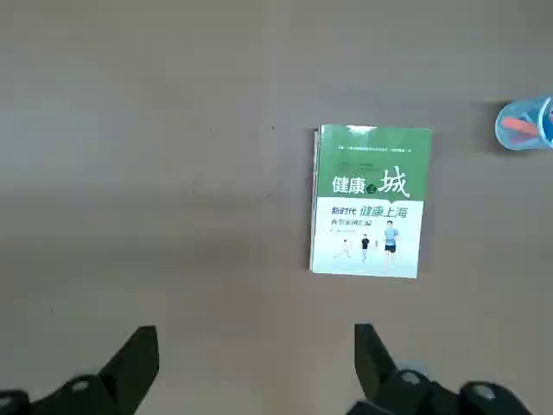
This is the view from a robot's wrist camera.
depth of the green-and-white book at x=371, y=201: 21.1 inches
the spot at x=271, y=247 distance from viewpoint: 23.1 inches
direct distance the green-and-white book at x=371, y=201–the spot at x=271, y=247: 7.3 inches
the spot at x=203, y=361 distance from lens: 24.2 inches
lens-to-spot at x=96, y=271 distance: 23.3 inches
lens-to-spot at x=531, y=356 distance: 24.2 inches
